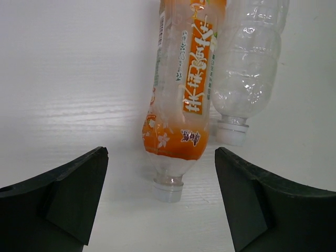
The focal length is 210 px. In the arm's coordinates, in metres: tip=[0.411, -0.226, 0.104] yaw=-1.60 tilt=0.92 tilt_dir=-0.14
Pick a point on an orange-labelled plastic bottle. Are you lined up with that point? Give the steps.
Orange-labelled plastic bottle: at (184, 94)
Spot straight below the gripper: (156, 147)
Gap right in the image ≈ 0.023 m
Gap up in the image ≈ 0.047 m
Image right, in the arm's axes = (cos(yaw), sin(yaw)) = (cos(-1.60), sin(-1.60)) = (-0.029, -1.000)
Image up, in the arm's axes = (-sin(yaw), cos(yaw)) = (1.000, -0.029)
Move = gap right * image right + gap up * image up = 0.023 * (-0.029, -1.000) + 0.047 * (1.000, -0.029) = (0.046, -0.024) m
Goal = tip + move = (0.411, -0.226) + (0.046, -0.024) = (0.457, -0.250) m
Distance to move = sqrt(0.046^2 + (-0.024)^2) = 0.052 m
Lined up (within 0.02 m)? 0.052 >= 0.02, so no
